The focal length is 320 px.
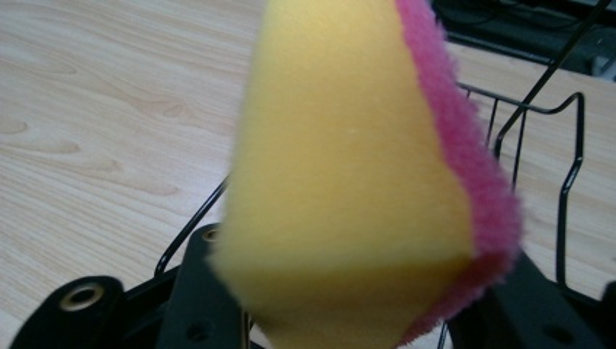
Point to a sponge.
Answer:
(349,181)

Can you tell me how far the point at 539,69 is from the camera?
0.906 feet

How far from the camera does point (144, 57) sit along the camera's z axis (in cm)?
27.9

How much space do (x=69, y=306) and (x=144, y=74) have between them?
0.25 metres

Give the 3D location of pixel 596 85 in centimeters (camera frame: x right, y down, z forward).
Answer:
(24.4, -7.5, 26.5)

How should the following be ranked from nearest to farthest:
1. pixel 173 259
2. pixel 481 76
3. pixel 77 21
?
pixel 173 259 → pixel 481 76 → pixel 77 21

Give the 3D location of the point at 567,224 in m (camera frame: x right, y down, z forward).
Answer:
(0.158, 0.031, 0.191)

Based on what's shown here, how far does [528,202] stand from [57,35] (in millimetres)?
417

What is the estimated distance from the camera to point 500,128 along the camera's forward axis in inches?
9.29

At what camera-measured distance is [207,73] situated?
0.27 m

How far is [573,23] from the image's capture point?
1477 millimetres

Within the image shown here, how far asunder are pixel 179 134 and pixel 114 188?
2.19 inches

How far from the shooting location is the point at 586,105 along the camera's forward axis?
0.823 ft

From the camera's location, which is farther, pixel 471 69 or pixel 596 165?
pixel 471 69

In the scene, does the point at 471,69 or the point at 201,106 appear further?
the point at 471,69

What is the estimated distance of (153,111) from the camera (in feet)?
0.79

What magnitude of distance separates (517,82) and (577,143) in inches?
2.87

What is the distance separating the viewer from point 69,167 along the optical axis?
210mm
